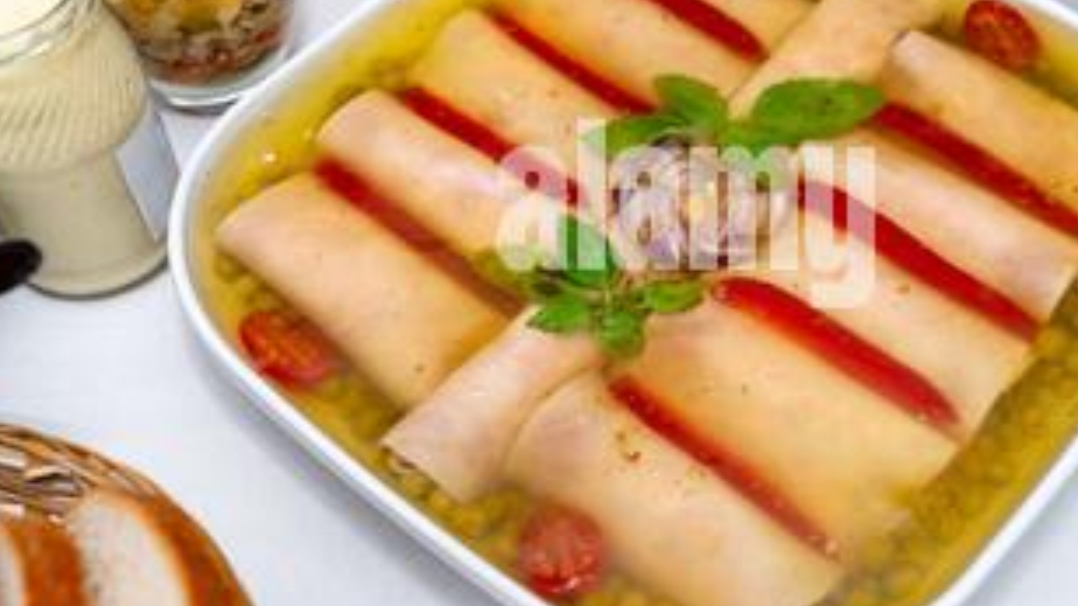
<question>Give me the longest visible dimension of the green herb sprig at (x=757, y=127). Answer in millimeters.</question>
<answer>Probably 100 mm.</answer>
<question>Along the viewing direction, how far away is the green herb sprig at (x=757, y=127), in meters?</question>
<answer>The green herb sprig at (x=757, y=127) sits about 0.810 m away.</answer>
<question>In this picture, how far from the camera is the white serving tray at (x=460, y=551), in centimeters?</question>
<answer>Looks like 72.4 cm.</answer>
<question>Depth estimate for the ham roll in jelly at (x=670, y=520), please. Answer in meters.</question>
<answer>Approximately 0.738 m.</answer>
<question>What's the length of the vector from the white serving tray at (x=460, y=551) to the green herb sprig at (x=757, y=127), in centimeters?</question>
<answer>About 18.4 cm, straight-line.</answer>
